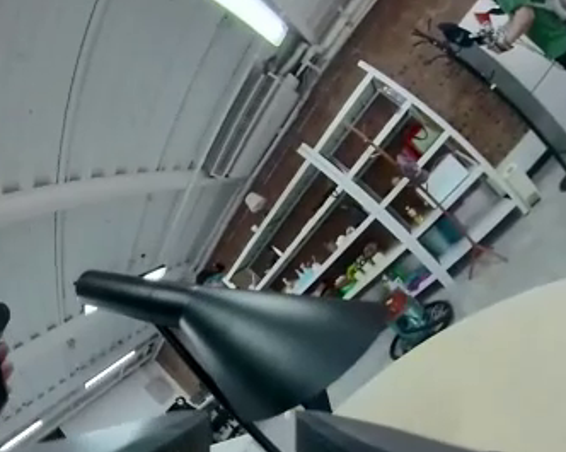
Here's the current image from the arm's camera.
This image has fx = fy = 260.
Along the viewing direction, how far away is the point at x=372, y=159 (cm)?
271.9 cm, roughly.
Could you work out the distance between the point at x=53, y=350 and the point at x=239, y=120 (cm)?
Just about 384.9 cm.
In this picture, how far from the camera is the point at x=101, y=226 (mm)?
Roughly 2233 mm from the viewpoint.
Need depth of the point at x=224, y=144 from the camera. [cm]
275.4 cm.
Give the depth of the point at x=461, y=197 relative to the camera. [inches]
Its depth is about 102.6 in.
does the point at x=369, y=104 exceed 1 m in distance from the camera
Yes
